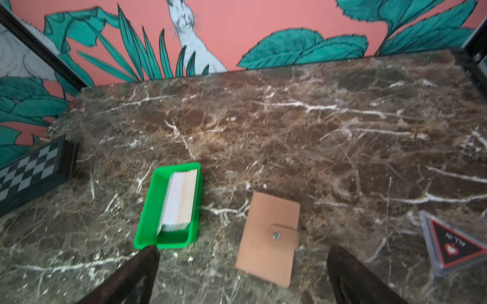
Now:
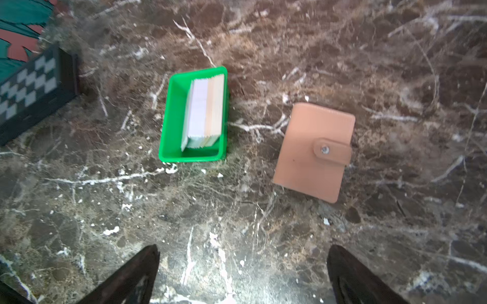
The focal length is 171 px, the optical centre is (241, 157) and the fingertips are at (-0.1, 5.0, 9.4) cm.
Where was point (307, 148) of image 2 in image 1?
[262, 234]
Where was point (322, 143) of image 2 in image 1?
[274, 229]
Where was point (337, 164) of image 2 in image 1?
[287, 249]
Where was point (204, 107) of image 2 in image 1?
[179, 197]
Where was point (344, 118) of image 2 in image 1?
[291, 206]
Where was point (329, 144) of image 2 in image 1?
[280, 230]
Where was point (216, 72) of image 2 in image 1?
[191, 167]
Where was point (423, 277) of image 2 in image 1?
out of view
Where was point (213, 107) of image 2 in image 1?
[186, 197]
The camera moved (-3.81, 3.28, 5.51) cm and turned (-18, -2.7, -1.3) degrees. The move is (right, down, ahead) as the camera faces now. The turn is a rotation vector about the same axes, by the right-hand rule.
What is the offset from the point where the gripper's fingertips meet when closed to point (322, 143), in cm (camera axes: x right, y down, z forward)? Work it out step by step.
In image 1: (274, 229)
Lens distortion: small
Corrected for the turn = (274, 229) rotated by (18, 2.7, 1.3) degrees = (279, 173)
Parallax in x = 279 - 322 = -43 px
Pixels from centre = 279 - 241 = 38 px
Depth = (focal length · move right - pixels from centre · move ahead) / parallax = (171 · (-3.81) - 38 · 5.51) / (-43) = (-651.51 - 209.38) / (-43) = -860.89 / (-43) = 20.0 cm
Right of the camera = (x - centre x) · depth / focal length = (322 - 241) · 20.0 / 171 = 9.5 cm
Down from the camera = (y - centre y) · depth / focal length = (143 - 157) · 20.0 / 171 = -1.6 cm
Offset = (right, down, depth) - fingertips = (9.5, -1.6, 20.0) - (-0.1, 5.0, 9.4) = (9.6, -6.6, 10.6) cm
Between the fingers? no
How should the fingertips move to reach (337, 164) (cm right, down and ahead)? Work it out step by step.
In image 1: (287, 249)
Lens distortion: small
Corrected for the turn = (287, 249) rotated by (18, 2.7, 1.3) degrees = (289, 190)
Parallax in x = 289 - 337 = -48 px
Pixels from centre = 289 - 241 = 48 px
Depth = (focal length · move right - pixels from centre · move ahead) / parallax = (171 · (-3.81) - 48 · 5.51) / (-48) = (-651.51 - 264.48) / (-48) = -915.99 / (-48) = 19.1 cm
Right of the camera = (x - centre x) · depth / focal length = (337 - 241) · 19.1 / 171 = 10.7 cm
Down from the camera = (y - centre y) · depth / focal length = (164 - 157) · 19.1 / 171 = 0.8 cm
Offset = (right, down, depth) - fingertips = (10.7, 0.8, 19.1) - (-0.1, 5.0, 9.4) = (10.8, -4.2, 9.7) cm
Between the fingers? no
